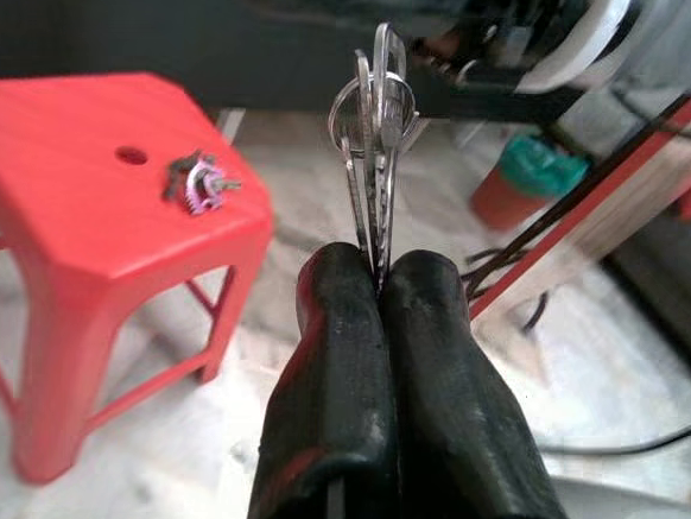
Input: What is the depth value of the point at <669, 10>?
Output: around 17.3 centimeters
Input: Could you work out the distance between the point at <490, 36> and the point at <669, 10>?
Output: around 7.5 centimeters
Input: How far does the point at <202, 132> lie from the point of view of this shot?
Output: around 59.9 centimeters
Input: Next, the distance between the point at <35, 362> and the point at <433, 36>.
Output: around 52.2 centimeters
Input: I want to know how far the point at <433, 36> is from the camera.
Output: around 15.3 centimeters
